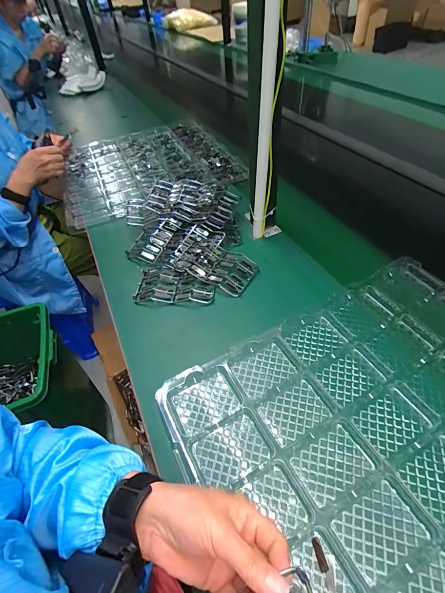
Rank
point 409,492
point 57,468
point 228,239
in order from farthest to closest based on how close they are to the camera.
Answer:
point 228,239 → point 409,492 → point 57,468

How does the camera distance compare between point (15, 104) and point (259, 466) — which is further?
point (15, 104)

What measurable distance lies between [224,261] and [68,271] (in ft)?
2.459

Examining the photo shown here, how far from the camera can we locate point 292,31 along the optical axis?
1.719m

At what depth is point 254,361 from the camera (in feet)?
1.491

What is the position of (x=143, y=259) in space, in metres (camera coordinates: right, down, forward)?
(-0.162, -0.076, 0.620)

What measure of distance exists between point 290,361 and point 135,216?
0.475 m

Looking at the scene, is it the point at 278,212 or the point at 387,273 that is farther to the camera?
the point at 278,212

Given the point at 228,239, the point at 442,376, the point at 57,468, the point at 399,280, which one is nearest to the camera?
the point at 57,468

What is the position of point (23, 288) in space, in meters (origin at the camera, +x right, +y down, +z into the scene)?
(-0.692, -0.026, 1.057)

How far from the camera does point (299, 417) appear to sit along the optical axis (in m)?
0.396

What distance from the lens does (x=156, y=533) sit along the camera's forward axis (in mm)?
247

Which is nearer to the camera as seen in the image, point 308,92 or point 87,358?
point 87,358

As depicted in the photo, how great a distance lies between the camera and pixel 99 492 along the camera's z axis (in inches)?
10.63

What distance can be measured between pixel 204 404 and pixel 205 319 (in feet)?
0.492

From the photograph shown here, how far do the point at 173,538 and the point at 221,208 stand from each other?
0.562 metres

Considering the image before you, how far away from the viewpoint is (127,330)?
51.1cm

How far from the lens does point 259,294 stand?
1.782 feet

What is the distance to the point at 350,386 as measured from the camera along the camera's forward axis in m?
0.418

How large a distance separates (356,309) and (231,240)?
0.284 metres

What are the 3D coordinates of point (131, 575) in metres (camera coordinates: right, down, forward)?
(-0.067, 0.204, 0.222)

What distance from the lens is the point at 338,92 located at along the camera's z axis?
1699mm

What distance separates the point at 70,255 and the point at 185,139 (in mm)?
573
